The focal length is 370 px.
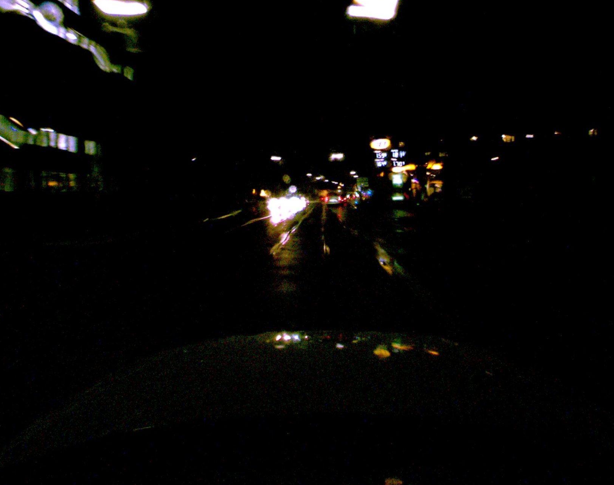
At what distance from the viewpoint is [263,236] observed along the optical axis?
567 inches

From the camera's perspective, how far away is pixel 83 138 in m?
32.6

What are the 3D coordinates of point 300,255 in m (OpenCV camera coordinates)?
(-0.15, 0.33, 9.50)

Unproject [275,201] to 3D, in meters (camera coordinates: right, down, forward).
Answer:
(-4.19, -5.47, 49.90)

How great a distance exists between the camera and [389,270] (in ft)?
25.1

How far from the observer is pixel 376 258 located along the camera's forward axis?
29.7 ft

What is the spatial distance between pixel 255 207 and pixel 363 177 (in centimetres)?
2118

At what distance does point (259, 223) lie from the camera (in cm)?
2058

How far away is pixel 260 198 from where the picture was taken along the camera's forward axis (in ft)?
224

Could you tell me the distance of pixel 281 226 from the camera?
18503 mm

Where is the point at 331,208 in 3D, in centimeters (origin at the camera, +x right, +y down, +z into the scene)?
(346, -459, 4976)

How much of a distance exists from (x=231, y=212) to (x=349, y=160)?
29298mm

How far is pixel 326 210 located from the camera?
4974cm

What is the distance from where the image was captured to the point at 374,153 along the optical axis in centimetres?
4285
